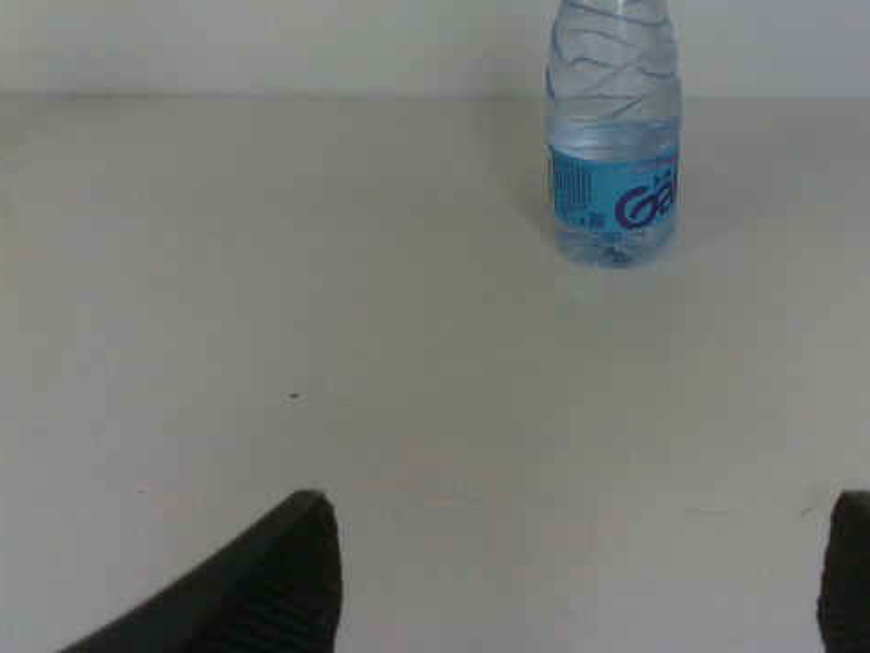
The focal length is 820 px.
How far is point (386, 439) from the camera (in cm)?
33.2
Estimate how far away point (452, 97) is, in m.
0.631
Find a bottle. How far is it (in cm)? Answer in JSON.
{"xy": [615, 84], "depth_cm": 37.8}
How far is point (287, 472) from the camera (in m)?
0.319
